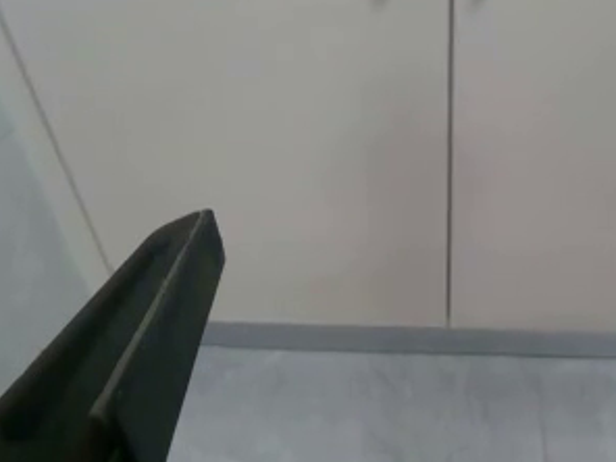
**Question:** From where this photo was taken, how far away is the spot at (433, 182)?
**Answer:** About 70.1 cm

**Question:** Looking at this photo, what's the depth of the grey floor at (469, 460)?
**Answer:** About 83.4 cm

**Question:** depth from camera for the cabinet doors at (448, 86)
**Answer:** About 62.3 cm

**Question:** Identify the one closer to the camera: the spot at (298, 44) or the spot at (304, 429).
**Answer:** The spot at (298, 44)

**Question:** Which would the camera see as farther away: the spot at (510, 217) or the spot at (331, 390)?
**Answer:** The spot at (331, 390)

